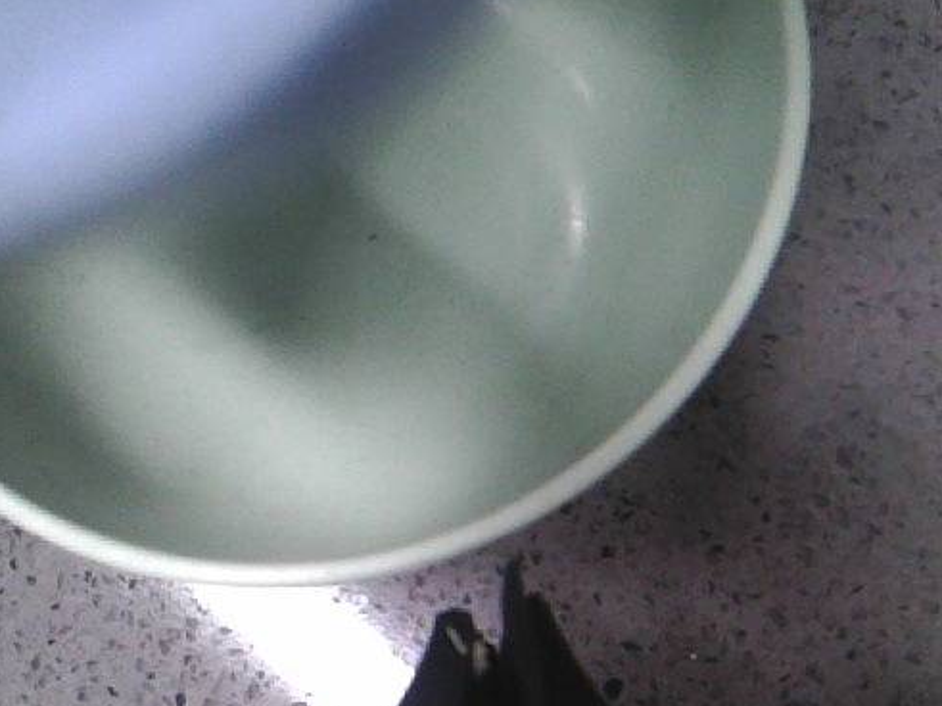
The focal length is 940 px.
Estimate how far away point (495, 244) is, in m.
0.173
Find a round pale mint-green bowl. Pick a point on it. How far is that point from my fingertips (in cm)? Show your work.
Where the fingertips would meet: pixel (501, 682), depth ≈ 11.7 cm
Round pale mint-green bowl: pixel (340, 376), depth ≈ 16.5 cm
Forward = object depth - fingertip depth = 16.5 - 11.7 = 4.8 cm
Right of the fingertips ≈ -2.7 cm
Down from the fingertips ≈ -4.0 cm
Straight-line distance = √(forward² + right² + down²) = √(4.8² + (-2.7)² + (-4.0)²) = 6.8 cm
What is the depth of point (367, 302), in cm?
17.2
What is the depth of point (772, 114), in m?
0.115
